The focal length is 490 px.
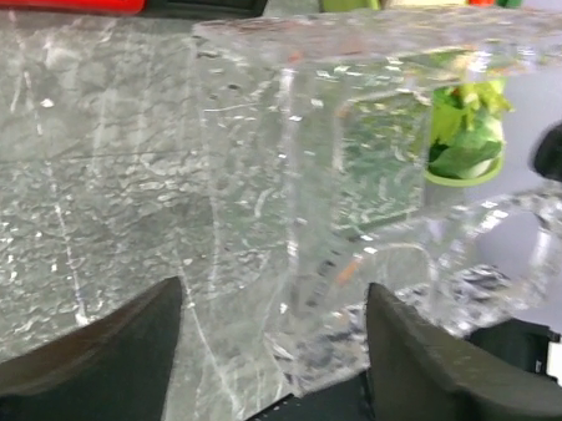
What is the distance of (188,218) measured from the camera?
0.376 meters

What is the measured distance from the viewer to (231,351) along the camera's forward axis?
383mm

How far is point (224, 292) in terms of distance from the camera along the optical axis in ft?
1.275

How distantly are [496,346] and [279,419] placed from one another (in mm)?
220

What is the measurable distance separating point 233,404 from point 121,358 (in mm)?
307

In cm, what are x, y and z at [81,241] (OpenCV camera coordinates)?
(-12.8, 2.0, 31.5)

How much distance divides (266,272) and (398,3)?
288mm

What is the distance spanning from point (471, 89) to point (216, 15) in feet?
0.848

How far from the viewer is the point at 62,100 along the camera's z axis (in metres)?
0.324

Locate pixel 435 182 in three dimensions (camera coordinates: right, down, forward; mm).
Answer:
(160, -29, 503)

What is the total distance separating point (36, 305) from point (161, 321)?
8.02 inches

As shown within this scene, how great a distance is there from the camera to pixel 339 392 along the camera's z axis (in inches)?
18.13

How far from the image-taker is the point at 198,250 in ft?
1.239

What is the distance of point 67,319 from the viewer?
0.983 feet

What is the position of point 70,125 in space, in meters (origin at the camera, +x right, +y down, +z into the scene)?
(-0.138, -0.056, 0.324)

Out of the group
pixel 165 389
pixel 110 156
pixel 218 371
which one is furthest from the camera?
pixel 218 371

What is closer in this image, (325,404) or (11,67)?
(11,67)

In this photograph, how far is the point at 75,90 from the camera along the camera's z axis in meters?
0.330

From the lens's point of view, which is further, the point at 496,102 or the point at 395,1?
the point at 496,102

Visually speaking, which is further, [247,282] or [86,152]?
[247,282]

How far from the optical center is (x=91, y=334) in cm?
9.7

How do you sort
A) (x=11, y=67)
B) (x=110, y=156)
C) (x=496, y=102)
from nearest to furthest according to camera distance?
(x=11, y=67) < (x=110, y=156) < (x=496, y=102)

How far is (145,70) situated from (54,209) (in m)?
0.130
